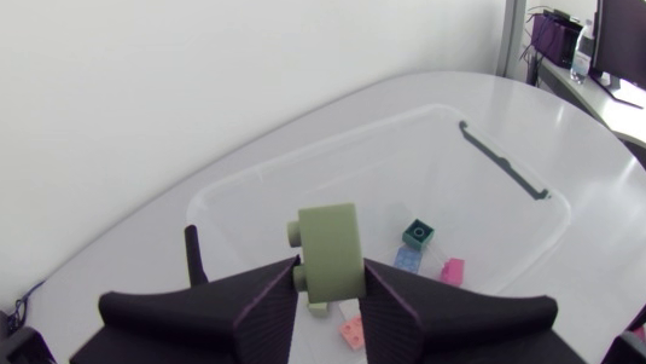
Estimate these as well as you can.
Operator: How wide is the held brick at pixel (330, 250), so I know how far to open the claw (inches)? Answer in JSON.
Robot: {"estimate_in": 0.8}
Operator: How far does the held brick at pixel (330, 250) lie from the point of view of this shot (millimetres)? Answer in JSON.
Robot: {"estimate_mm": 92}
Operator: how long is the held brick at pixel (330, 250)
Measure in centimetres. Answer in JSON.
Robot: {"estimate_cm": 3.3}
